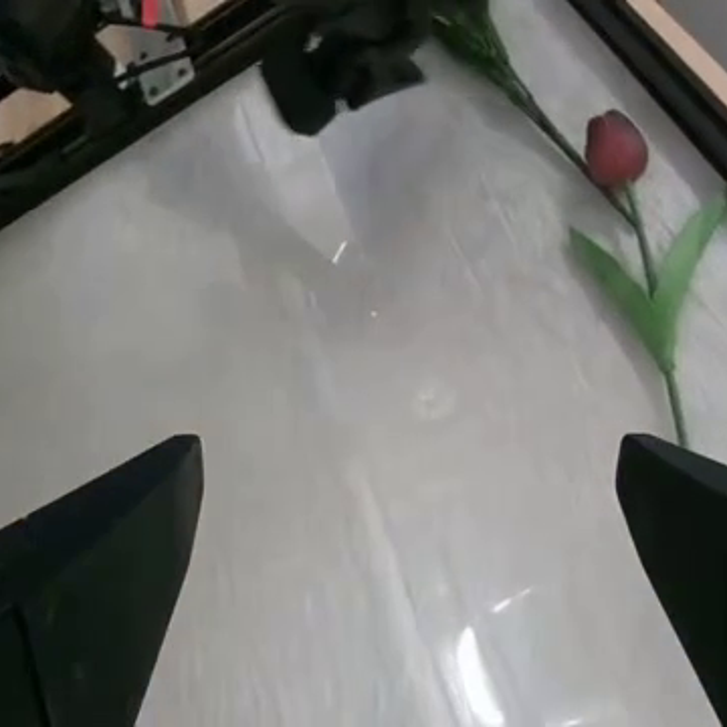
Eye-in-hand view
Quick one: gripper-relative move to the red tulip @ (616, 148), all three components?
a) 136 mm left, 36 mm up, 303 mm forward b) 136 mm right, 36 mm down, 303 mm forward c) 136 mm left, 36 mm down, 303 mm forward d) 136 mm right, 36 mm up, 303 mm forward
d
